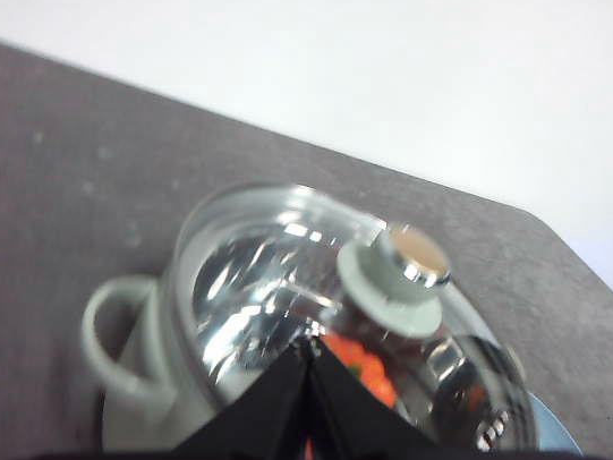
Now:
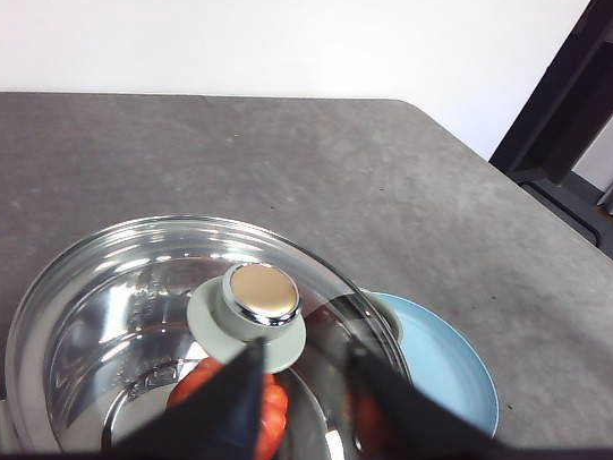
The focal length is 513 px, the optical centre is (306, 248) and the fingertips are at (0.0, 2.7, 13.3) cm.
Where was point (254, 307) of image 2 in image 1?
[408, 256]
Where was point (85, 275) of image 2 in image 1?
[247, 221]
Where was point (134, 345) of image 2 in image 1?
[262, 315]
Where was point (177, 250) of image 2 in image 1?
[328, 233]
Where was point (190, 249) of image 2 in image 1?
[338, 236]
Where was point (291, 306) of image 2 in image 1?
[438, 274]
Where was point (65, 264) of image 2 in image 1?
[233, 197]
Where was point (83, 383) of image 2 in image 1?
[215, 318]
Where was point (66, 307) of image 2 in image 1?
[227, 233]
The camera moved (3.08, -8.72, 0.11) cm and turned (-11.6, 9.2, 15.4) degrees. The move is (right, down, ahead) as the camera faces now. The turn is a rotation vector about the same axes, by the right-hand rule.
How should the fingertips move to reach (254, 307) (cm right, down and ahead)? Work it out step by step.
Same point in image 1: (408, 256)
Lens distortion: small
Corrected for the turn = (408, 256) rotated by (11.6, -9.2, -15.4) degrees = (311, 136)
Shift in y = 136 - 307 = -171 px
Pixels from centre = 136 - 248 = -112 px
Depth = (focal length · move down - pixels from centre · move ahead) / shift = (513 · (-8.72) - (-112) · 0.11) / (-171) = (-4473.36 - (-12.32)) / (-171) = -4461.04 / (-171) = 26.1 cm
Right of the camera = (x - centre x) · depth / focal length = (254 - 306) · 26.1 / 513 = -2.6 cm
Down from the camera = (y - centre y) · depth / focal length = (307 - 248) · 26.1 / 513 = 3.0 cm
Offset = (right, down, depth) - fingertips = (-2.6, 3.0, 26.1) - (0.0, 2.7, 13.3) = (-2.6, 0.3, 12.8) cm
Between the fingers? no
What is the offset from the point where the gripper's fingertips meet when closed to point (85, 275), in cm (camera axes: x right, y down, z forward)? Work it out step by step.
Same point in image 1: (247, 221)
Lens distortion: small
Corrected for the turn = (247, 221) rotated by (11.6, -9.2, -15.4) degrees = (139, 142)
Shift in y = 142 - 275 = -133 px
Pixels from centre = 142 - 248 = -106 px
Depth = (focal length · move down - pixels from centre · move ahead) / shift = (513 · (-8.72) - (-106) · 0.11) / (-133) = (-4473.36 - (-11.66)) / (-133) = -4461.7 / (-133) = 33.5 cm
Right of the camera = (x - centre x) · depth / focal length = (85 - 306) · 33.5 / 513 = -14.4 cm
Down from the camera = (y - centre y) · depth / focal length = (275 - 248) · 33.5 / 513 = 1.8 cm
Offset = (right, down, depth) - fingertips = (-14.4, 1.8, 33.5) - (0.0, 2.7, 13.3) = (-14.4, -0.9, 20.2) cm
Between the fingers? no
